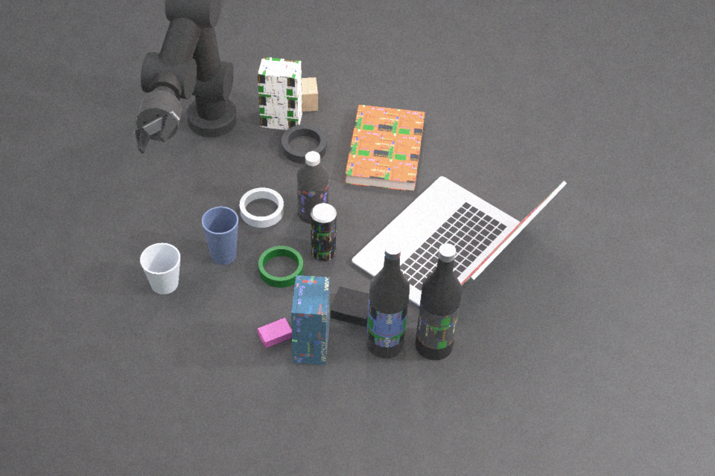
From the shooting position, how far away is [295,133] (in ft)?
8.455

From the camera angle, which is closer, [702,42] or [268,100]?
[268,100]

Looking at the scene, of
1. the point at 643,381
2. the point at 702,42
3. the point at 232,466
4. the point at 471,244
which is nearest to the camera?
the point at 232,466

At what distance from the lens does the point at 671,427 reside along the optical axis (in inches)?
83.33

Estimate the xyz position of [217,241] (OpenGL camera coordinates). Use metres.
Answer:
(-0.288, -0.007, -2.267)

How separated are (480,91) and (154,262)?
929mm

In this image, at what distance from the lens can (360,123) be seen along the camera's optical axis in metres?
2.584

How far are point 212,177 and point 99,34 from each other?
586 millimetres

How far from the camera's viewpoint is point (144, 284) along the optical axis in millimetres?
2301

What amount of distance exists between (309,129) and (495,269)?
1.847ft

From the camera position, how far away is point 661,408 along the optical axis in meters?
2.142

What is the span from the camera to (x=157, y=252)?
227.6cm

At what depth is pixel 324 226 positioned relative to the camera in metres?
2.261

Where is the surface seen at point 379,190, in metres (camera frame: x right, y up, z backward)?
(0.049, 0.106, -2.488)

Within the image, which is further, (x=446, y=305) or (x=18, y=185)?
(x=18, y=185)

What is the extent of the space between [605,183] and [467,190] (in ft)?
1.061

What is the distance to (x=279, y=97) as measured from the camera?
2525mm
